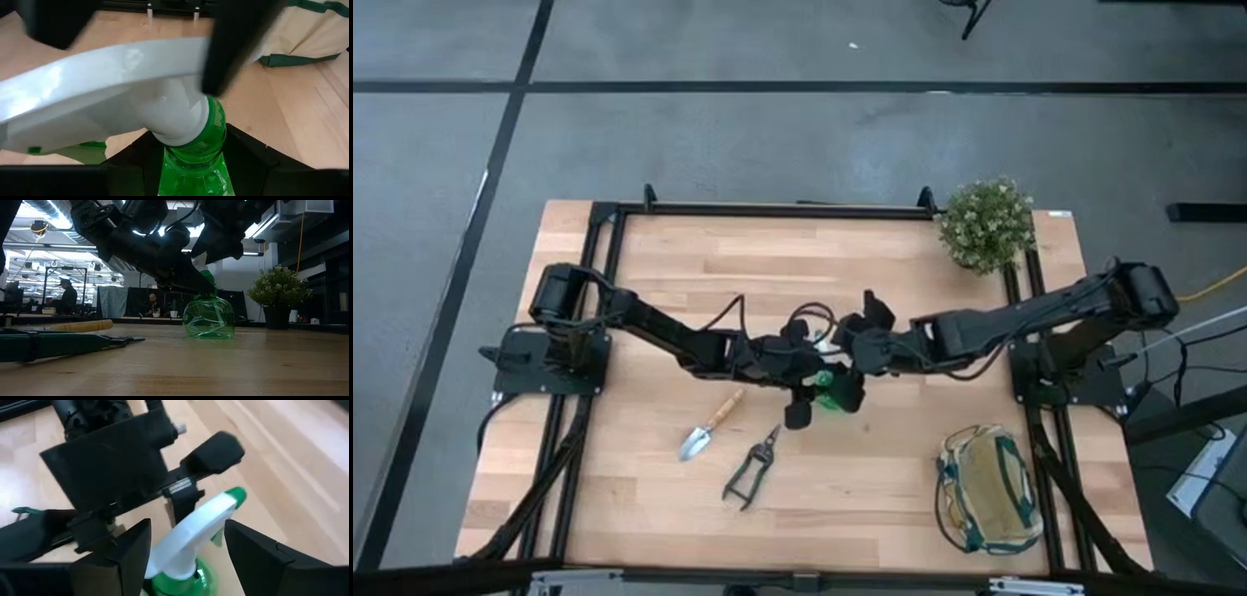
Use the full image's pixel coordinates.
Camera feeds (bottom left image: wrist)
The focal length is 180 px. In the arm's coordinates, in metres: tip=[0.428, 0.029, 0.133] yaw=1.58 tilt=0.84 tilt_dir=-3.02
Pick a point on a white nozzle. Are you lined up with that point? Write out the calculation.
White nozzle: at (188, 536)
Spot straight below the gripper: (190, 527)
Offset right in the picture ~ -0.002 m
Offset up in the picture ~ -0.007 m
Picture right, in the arm's axes = (cos(yaw), sin(yaw)) = (cos(1.58), sin(1.58)) = (-0.009, 1.000)
Picture up, in the arm's axes = (-sin(yaw), cos(yaw)) = (-1.000, -0.009)
Move = offset right * picture right + offset up * picture up = -0.002 * (-0.009, 1.000) + (-0.007) * (-1.000, -0.009) = (0.007, -0.002) m
Goal = tip + move = (0.428, 0.029) + (0.007, -0.002) = (0.435, 0.027) m
Length of the move = sqrt(0.007**2 + (-0.002)**2) = 0.007 m
Lined up (within 0.02 m)? 0.007 < 0.02, so yes
